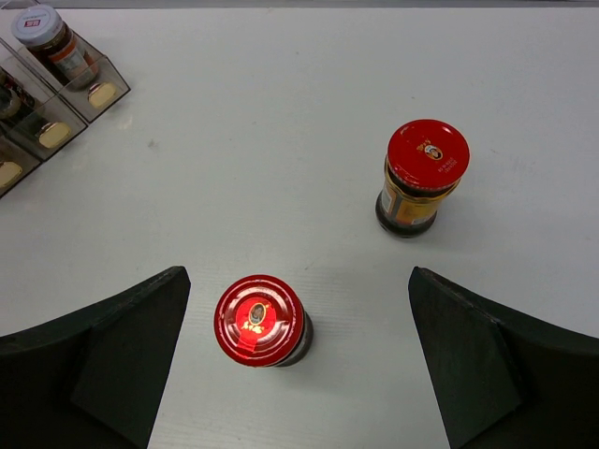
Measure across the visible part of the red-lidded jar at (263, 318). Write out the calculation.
Real span ≈ 6.4 cm
Opposite edges: (263, 275), (263, 366)
Span in pixels = 366 - 275 = 91 px
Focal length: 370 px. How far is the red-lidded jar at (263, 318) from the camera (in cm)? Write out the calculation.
Depth = focal length * real span / span in pixels = 370 * 6.4 / 91 = 26.0 cm
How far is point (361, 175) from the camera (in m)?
0.45
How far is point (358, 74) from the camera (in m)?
0.50
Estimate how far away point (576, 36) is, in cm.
49.1
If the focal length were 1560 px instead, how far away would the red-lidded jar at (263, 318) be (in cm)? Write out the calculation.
Depth = focal length * real span / span in pixels = 1560 * 6.4 / 91 = 109.7 cm
